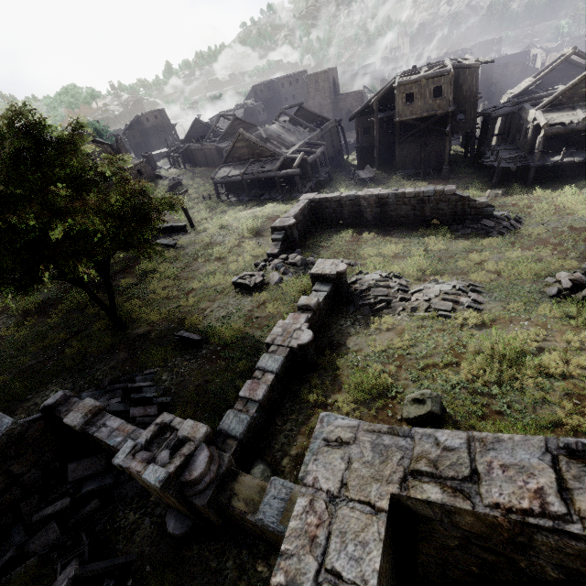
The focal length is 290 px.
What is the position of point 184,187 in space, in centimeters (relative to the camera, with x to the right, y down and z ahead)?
(-1482, -1445, 4003)

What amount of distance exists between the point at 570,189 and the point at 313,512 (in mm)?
28759

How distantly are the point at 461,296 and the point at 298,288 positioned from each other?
759 cm

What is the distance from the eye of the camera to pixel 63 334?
15258mm

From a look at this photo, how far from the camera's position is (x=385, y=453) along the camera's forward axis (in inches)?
103

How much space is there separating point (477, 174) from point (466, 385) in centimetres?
2772

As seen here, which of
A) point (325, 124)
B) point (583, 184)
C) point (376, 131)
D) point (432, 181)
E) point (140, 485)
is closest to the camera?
point (140, 485)

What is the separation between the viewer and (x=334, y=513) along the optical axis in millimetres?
2318

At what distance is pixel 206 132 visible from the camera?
55.3m

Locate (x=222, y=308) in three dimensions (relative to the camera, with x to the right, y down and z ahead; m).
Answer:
(-3.68, 0.79, 15.41)

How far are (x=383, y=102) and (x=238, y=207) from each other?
22658 mm

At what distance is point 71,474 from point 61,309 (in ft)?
42.5

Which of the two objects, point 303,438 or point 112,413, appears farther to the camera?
point 112,413

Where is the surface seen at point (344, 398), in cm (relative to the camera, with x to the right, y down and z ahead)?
(167, 341, 945)

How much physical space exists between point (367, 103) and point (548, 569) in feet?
127

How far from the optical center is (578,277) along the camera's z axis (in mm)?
10727

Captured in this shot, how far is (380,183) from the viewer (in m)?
31.1

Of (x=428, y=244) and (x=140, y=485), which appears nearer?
(x=140, y=485)

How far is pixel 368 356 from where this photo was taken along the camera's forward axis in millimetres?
10812

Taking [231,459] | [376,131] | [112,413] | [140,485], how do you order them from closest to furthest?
[231,459] → [140,485] → [112,413] → [376,131]

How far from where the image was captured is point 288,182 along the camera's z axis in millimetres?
32312

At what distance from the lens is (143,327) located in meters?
15.0

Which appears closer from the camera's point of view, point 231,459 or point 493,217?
point 231,459
